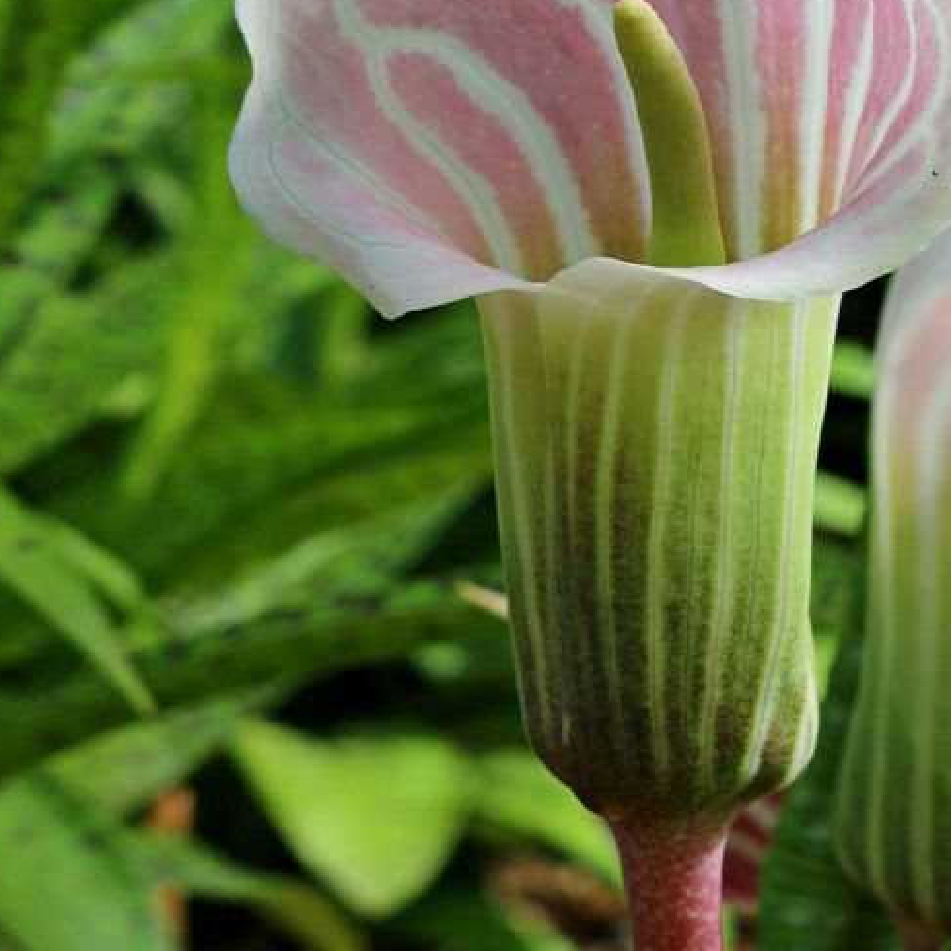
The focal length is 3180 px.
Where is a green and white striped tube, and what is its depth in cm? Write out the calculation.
Location: (660, 533)
Endpoints: (640, 269), (683, 829)
Size in the image = sqrt((683 - 640)^2 + (829 - 269)^2) = 562 px
Real size: about 5.7 cm
Depth = focal length * real size / size in the image = 3180 * 5.7 / 562 = 32.3 cm
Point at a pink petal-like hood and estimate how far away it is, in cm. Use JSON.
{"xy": [516, 0], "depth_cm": 34.3}
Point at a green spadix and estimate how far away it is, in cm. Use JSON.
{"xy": [669, 140], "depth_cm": 33.5}
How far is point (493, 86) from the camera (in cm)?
34.8
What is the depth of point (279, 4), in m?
0.327
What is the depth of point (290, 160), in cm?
32.3
